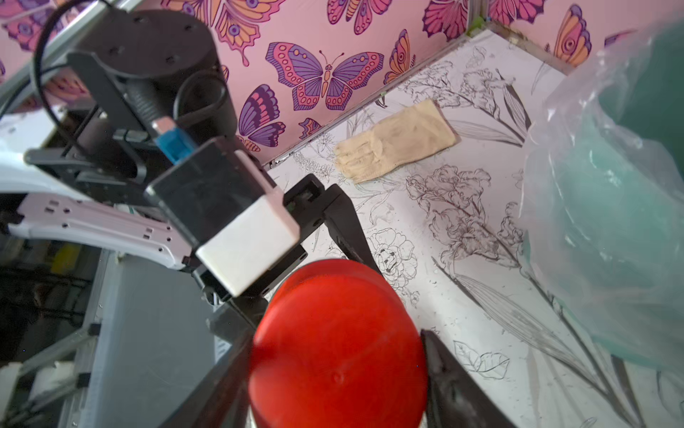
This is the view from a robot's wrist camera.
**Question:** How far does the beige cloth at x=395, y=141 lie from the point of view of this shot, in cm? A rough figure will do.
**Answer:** 52

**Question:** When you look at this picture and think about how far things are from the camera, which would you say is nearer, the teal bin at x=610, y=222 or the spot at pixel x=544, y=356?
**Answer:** teal bin at x=610, y=222

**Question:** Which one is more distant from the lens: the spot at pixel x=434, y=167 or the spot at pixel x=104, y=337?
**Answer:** spot at pixel x=104, y=337

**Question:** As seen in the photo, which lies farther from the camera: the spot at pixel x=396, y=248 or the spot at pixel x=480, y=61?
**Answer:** spot at pixel x=480, y=61

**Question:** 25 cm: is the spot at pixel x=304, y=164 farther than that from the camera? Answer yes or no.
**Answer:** yes

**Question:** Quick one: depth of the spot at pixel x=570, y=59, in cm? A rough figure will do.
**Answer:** 47

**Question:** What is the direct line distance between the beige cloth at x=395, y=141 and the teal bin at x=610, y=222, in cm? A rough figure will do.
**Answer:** 41

